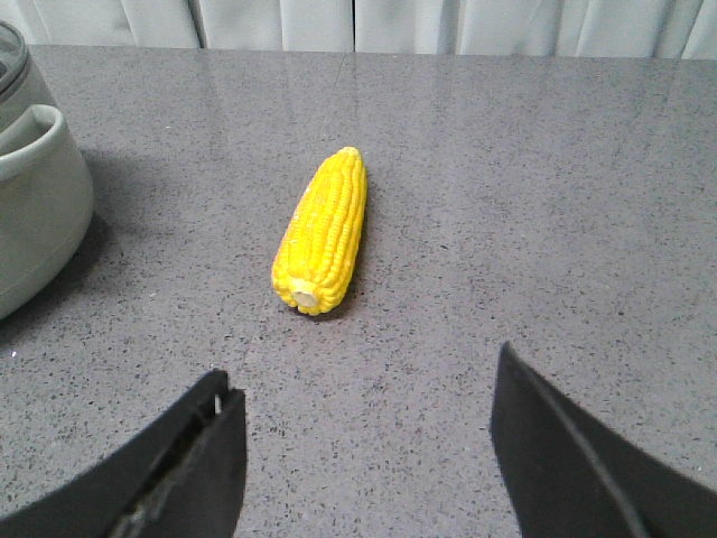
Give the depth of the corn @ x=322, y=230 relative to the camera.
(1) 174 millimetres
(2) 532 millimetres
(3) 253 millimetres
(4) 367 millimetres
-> 4
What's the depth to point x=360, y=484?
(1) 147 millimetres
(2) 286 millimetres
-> 2
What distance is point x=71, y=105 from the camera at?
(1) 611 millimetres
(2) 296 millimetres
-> 1
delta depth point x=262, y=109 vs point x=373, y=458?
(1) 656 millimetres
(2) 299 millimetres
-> 2
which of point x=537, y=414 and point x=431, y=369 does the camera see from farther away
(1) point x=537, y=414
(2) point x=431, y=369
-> 2
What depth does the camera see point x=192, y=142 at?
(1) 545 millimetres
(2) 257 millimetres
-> 1
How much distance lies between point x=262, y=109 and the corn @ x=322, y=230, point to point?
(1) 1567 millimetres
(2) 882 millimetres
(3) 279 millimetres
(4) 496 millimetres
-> 3
